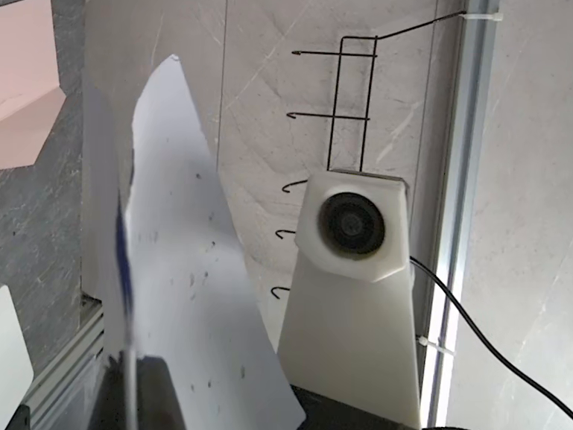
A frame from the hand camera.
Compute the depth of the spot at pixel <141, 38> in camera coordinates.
69.0 centimetres
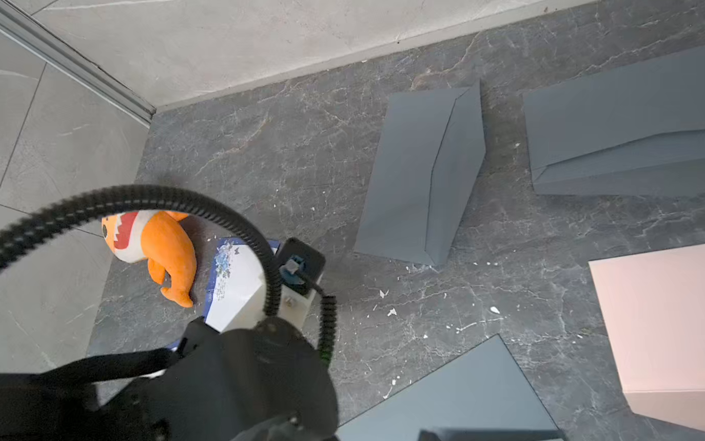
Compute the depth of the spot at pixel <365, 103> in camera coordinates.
51.7 centimetres
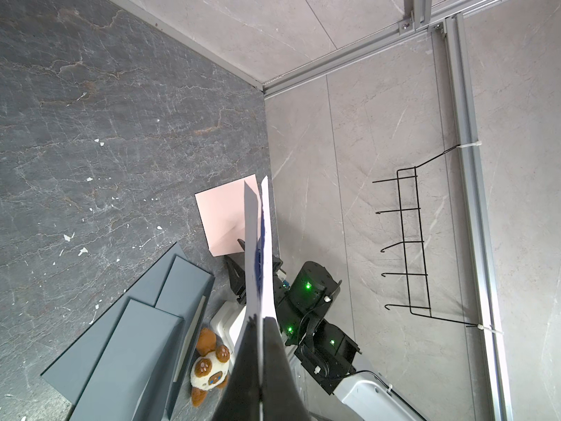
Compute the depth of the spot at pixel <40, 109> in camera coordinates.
25.7 centimetres
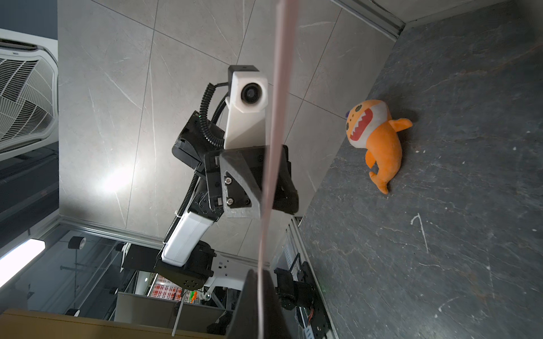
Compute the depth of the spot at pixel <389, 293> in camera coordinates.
38.1 centimetres
